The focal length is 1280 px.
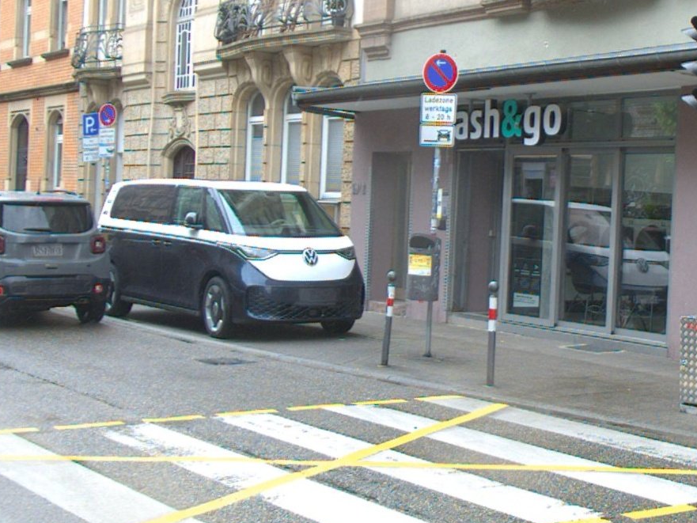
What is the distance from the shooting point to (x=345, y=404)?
10783 millimetres

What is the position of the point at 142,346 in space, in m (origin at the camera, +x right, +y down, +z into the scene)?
(-2.35, 0.93, 15.05)

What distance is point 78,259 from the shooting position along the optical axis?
54.0 feet

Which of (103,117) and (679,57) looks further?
(103,117)

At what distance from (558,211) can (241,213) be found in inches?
182

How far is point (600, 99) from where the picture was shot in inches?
610

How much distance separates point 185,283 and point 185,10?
11661mm

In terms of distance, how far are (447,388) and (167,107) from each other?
55.1 feet

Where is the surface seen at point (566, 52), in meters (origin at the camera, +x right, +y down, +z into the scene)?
(2.80, -2.56, 16.17)

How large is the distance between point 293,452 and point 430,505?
1.77 meters

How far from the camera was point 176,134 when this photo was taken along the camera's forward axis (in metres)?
26.9

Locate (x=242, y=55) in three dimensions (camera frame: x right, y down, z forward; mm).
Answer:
(-1897, -3527, 23177)

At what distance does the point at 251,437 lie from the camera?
916cm

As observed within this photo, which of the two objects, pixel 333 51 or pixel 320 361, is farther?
pixel 333 51

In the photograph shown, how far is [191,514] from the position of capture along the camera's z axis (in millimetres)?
6843

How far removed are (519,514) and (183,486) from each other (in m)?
2.07

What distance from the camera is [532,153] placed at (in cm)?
1642

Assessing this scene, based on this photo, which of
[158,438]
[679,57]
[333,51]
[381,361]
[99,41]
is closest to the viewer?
[158,438]

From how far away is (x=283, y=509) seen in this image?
23.1 feet

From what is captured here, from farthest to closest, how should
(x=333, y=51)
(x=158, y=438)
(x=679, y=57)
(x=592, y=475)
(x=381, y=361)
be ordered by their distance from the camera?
(x=333, y=51) > (x=381, y=361) > (x=679, y=57) > (x=158, y=438) > (x=592, y=475)

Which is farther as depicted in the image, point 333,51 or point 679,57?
point 333,51

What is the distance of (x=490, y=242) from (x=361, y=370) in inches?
232

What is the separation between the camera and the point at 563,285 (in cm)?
1614
